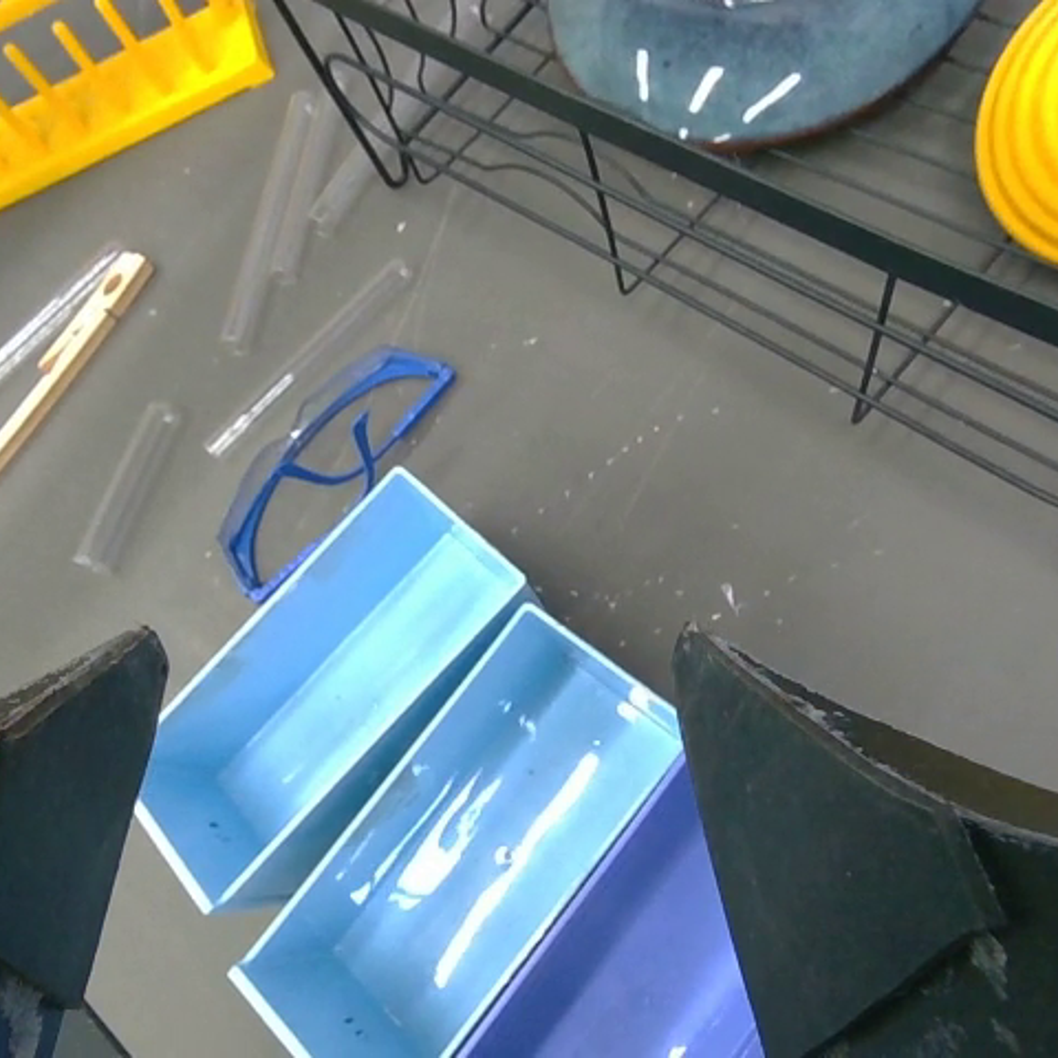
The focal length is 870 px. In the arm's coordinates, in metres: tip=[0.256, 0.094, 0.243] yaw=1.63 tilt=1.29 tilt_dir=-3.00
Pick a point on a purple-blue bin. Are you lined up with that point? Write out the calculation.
Purple-blue bin: at (631, 975)
Where the gripper would land if lowered straight down: (576, 798)
Gap right in the picture ~ 0.016 m
Gap up in the picture ~ -0.065 m
Picture right, in the arm's axes = (cos(yaw), sin(yaw)) = (cos(1.63), sin(1.63)) = (-0.059, 0.998)
Picture up, in the arm's axes = (-sin(yaw), cos(yaw)) = (-0.998, -0.059)
Move = gap right * picture right + gap up * picture up = 0.016 * (-0.059, 0.998) + (-0.065) * (-0.998, -0.059) = (0.064, 0.020) m
Goal = tip + move = (0.256, 0.094) + (0.064, 0.020) = (0.320, 0.114) m
Distance to move = sqrt(0.064**2 + 0.020**2) = 0.067 m
Lined up (within 0.02 m)? 0.067 >= 0.02, so no
